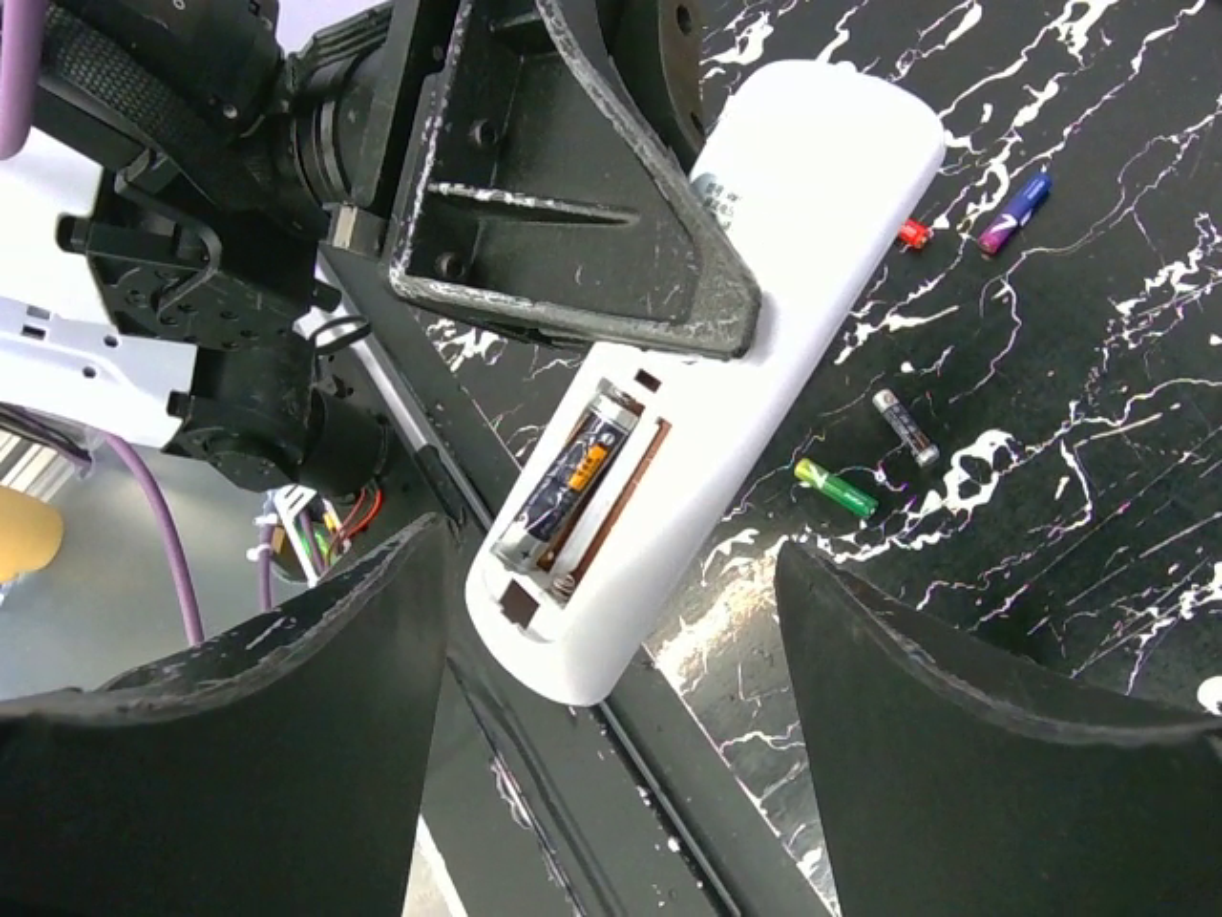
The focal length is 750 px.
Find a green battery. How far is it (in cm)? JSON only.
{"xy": [821, 478], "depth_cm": 36.8}
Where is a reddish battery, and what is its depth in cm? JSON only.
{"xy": [919, 239], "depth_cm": 38.6}
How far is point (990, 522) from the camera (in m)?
0.34
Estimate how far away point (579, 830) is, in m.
0.38
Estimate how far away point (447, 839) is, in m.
0.41
